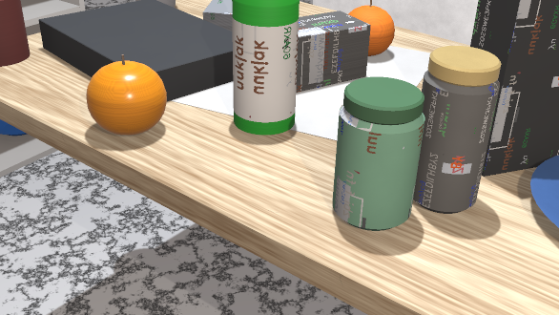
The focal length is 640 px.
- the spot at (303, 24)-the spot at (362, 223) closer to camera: The spot at (362, 223)
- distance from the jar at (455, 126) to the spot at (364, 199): 9.4 centimetres
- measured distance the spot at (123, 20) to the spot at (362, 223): 50.1 centimetres
